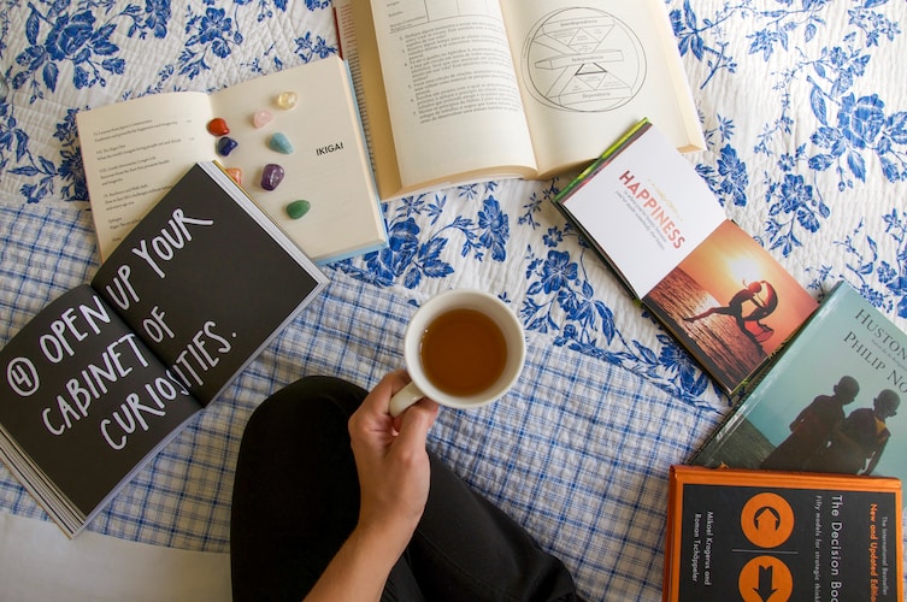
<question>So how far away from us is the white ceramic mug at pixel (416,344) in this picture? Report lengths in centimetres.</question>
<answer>Estimated at 58.0 cm.</answer>
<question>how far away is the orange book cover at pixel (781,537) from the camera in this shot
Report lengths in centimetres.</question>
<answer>I'd estimate 66.2 cm.</answer>
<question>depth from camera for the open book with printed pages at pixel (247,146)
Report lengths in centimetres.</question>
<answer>Roughly 72.0 cm.</answer>
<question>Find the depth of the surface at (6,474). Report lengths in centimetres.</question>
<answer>About 68.7 cm.</answer>
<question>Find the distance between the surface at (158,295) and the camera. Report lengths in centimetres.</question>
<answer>It's about 69.1 cm away.</answer>
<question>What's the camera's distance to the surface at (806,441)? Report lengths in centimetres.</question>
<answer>Maybe 68.5 cm.</answer>
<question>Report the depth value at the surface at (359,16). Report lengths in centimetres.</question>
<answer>Close to 74.4 cm.</answer>
